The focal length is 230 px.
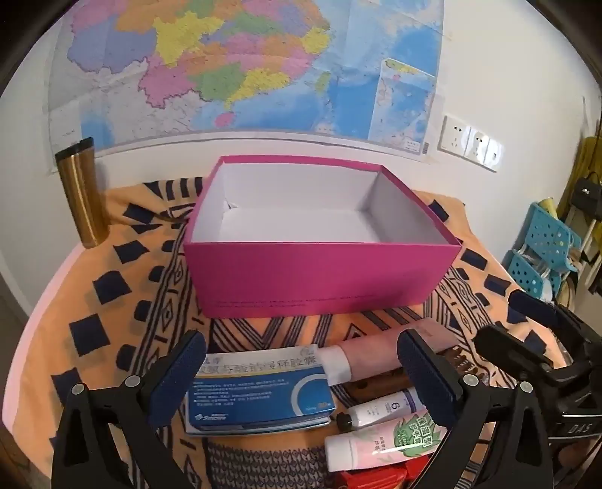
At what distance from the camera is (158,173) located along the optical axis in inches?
14.23

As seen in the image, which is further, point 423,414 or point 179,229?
point 179,229

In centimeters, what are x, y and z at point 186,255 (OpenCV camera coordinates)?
(-9.2, -0.7, 16.9)

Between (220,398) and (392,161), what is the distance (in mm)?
477

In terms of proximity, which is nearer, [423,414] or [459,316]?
[423,414]

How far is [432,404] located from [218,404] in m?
0.130

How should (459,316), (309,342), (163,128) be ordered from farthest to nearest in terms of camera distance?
(163,128)
(459,316)
(309,342)

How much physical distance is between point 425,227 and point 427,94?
30.3cm

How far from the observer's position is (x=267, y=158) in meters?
0.340

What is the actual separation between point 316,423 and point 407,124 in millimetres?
491

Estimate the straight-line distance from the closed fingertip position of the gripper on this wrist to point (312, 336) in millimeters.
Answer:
108

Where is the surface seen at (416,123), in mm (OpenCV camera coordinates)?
(229, -281, 361)

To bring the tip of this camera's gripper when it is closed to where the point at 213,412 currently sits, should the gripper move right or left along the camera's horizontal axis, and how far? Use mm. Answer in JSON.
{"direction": "left", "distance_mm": 58}

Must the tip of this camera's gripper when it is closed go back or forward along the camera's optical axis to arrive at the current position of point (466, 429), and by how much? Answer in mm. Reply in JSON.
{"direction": "back", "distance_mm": 91}

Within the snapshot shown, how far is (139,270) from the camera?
0.871ft

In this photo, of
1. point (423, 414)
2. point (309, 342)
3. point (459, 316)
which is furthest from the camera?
point (459, 316)

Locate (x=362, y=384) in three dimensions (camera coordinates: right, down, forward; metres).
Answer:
(0.054, 0.106, 0.180)

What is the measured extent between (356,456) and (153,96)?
1.805ft

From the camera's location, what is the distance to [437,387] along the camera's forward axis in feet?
0.213

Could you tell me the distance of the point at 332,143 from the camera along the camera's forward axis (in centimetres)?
38.2

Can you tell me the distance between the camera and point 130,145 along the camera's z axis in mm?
312

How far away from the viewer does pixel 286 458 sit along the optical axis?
0.439 feet

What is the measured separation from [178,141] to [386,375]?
0.466 metres

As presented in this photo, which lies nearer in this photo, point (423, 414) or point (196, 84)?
point (423, 414)

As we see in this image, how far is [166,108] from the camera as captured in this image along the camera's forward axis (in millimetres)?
289

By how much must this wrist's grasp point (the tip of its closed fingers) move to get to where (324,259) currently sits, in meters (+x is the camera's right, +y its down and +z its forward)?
(0.019, -0.038, 0.062)

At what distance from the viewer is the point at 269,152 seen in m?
0.380
